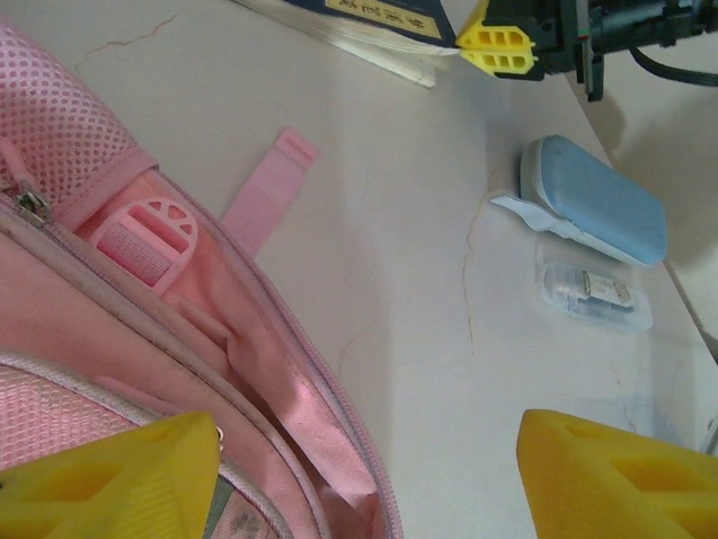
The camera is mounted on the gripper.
> Find the distance between the spot at pixel column 189, row 91 and the camera. I need it in centimetres. A rough figure will do.
25 centimeters
> Let me know whether the spot at pixel column 201, row 95 is farther from the camera than 12 centimeters.
yes
> Can you estimate how far the spot at pixel column 200, row 17 is from the spot at pixel column 267, row 430, in centimetres? A rough figure will do.
25 centimeters
> camera to the spot at pixel column 370, row 382 distance pls
I need it in centimetres. A rough figure will do.
26 centimeters
